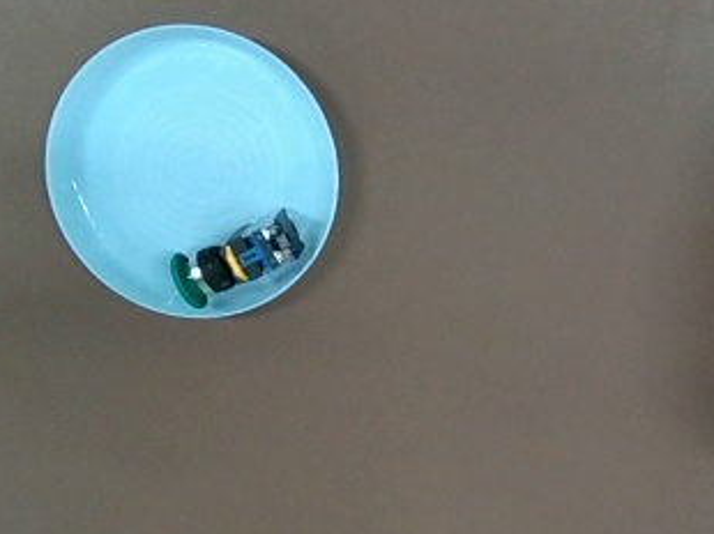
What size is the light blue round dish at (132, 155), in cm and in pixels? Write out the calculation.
Real size ≈ 18.7 cm
Edge pixels: (44, 172), (339, 172)
Size in the image = 339 − 44 = 295 px
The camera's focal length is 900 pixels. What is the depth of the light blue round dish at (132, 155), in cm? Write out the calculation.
Distance = focal length × real size / size in the image = 900 × 18.7 / 295 = 57.1 cm
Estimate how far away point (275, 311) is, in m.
0.594
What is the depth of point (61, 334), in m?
0.603
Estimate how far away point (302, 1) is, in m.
0.547
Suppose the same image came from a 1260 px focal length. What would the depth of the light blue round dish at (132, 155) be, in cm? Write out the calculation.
Distance = focal length × real size / size in the image = 1260 × 18.7 / 295 = 79.9 cm
